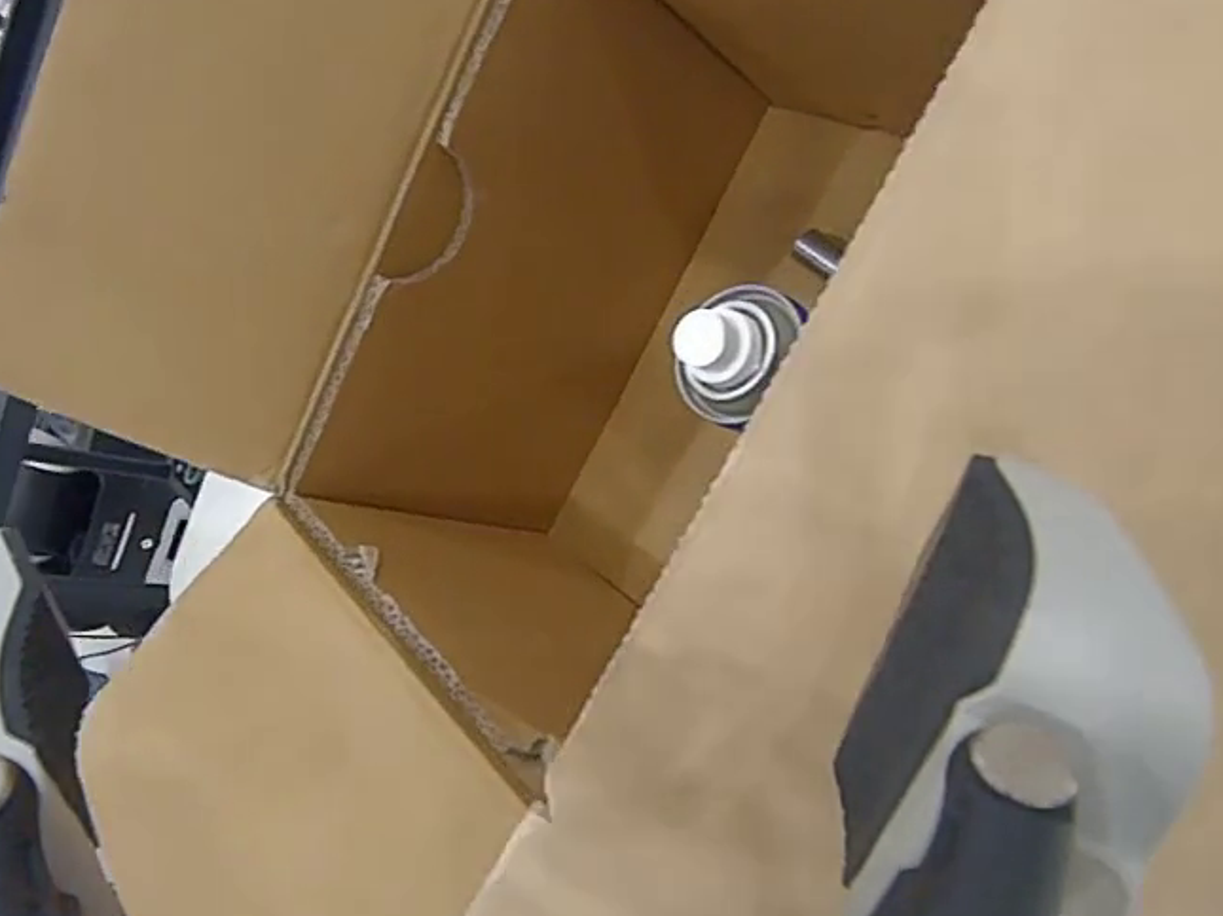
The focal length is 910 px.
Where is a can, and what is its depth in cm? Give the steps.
Pixel: (732, 344)
Endpoints: (690, 408), (763, 286)
Span in the image = sqrt((763 - 690)^2 + (408 - 286)^2) = 142 px
True span: about 4.2 cm
Depth = focal length * true span / span in the image = 910 * 4.2 / 142 = 26.9 cm
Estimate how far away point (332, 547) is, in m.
0.314
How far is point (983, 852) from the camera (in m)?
0.071
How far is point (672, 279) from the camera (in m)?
0.408
